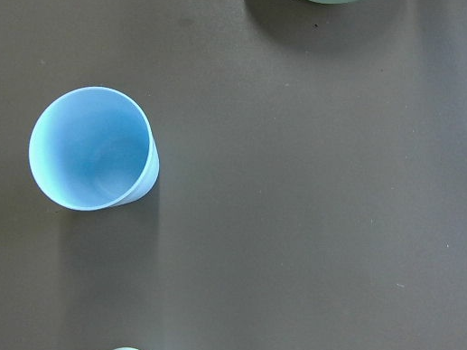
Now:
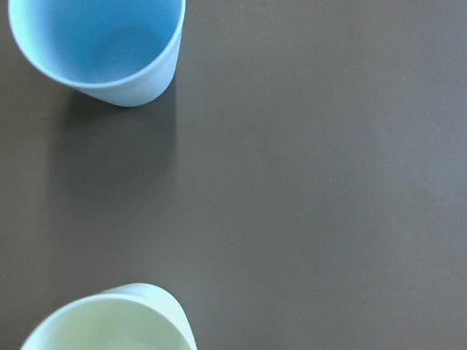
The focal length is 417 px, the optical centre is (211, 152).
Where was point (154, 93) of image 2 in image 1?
[142, 194]
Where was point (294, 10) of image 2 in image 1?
[253, 123]
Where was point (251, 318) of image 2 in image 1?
out of view
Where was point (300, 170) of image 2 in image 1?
[257, 255]
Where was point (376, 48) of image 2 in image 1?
[320, 153]
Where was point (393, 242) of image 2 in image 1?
[333, 316]
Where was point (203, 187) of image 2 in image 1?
[179, 268]
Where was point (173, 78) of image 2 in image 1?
[157, 179]
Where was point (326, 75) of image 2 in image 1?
[279, 176]
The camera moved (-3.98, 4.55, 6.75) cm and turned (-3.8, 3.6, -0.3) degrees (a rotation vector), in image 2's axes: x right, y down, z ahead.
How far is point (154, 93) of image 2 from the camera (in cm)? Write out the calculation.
In image 1: (142, 194)
Lens distortion: small
With the camera's turn undone = (142, 194) rotated by (3.8, -3.6, 0.3) degrees = (115, 166)
Shift in y = 166 - 93 = 73 px
Pixels from centre = 166 - 152 = 14 px
Depth = (focal length * move down - pixels from centre * move ahead) / shift = (417 * 4.55 - 14 * 6.75) / 73 = (1897.35 - 94.5) / 73 = 1802.85 / 73 = 24.7 cm
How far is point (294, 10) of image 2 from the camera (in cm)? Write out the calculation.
In image 1: (253, 123)
Lens distortion: small
With the camera's turn undone = (253, 123) rotated by (3.8, -3.6, 0.3) degrees = (227, 95)
Shift in y = 95 - 10 = 85 px
Pixels from centre = 95 - 152 = -57 px
Depth = (focal length * move down - pixels from centre * move ahead) / shift = (417 * 4.55 - (-57) * 6.75) / 85 = (1897.35 - (-384.75)) / 85 = 2282.1 / 85 = 26.8 cm
